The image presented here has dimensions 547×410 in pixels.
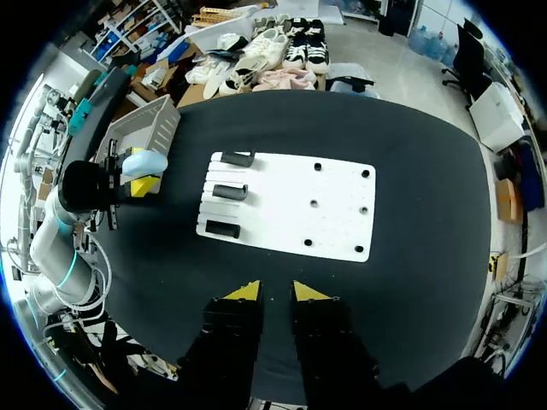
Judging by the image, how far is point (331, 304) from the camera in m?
0.083

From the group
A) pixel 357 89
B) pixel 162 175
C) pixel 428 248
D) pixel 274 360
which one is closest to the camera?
pixel 428 248

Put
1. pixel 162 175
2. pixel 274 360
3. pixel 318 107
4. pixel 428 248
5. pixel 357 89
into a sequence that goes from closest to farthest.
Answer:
pixel 428 248
pixel 274 360
pixel 318 107
pixel 162 175
pixel 357 89

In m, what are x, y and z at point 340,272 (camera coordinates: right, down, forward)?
(0.100, 0.093, 0.264)

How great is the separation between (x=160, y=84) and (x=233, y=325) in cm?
185.0

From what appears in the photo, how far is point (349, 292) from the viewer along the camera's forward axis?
257 millimetres

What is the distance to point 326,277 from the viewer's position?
26.7 centimetres

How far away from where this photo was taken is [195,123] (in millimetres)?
359

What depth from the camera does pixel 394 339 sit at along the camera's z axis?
22.5 centimetres

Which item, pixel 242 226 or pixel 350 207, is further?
pixel 242 226

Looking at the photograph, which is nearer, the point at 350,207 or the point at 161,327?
the point at 350,207

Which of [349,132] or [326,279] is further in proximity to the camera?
[349,132]

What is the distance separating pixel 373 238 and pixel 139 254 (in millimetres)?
503

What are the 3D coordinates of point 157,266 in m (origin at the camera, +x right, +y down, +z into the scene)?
(-0.267, 0.117, 0.326)

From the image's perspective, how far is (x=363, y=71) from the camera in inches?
41.68

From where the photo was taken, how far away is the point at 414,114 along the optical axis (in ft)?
0.878

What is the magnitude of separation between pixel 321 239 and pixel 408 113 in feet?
1.118

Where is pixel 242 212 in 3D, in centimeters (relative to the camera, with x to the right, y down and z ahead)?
(-5.8, -0.4, 29.7)

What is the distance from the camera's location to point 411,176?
0.258 m

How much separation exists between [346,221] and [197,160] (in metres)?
0.311

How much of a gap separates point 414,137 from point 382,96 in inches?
49.72

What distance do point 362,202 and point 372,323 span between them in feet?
0.700

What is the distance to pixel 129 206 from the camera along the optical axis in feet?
1.215
